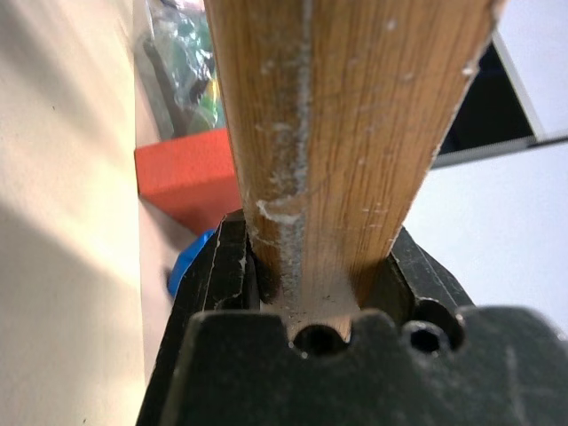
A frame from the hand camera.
- Please tell me the depth of the surface at (x=219, y=295) as seen from the camera. Measure in cm.
- I'd estimate 6.4 centimetres.
- Checking: how far is the surface at (x=190, y=171) from my camera right now, in cm?
- Approximately 27.5 centimetres.
- Measure the straight-line distance from the surface at (x=146, y=162) to the surface at (x=219, y=295). Measure in cm.
- I get 24.0 centimetres.
- Not the pixel distance, the real one: how far is the surface at (x=322, y=379) from the surface at (x=429, y=50), in cm?
- About 4.9 centimetres apart.
- If I drew a straight line from the surface at (x=155, y=183) to the surface at (x=190, y=171), how long would it be, in cm?
- Somewhere around 2.8 centimetres.
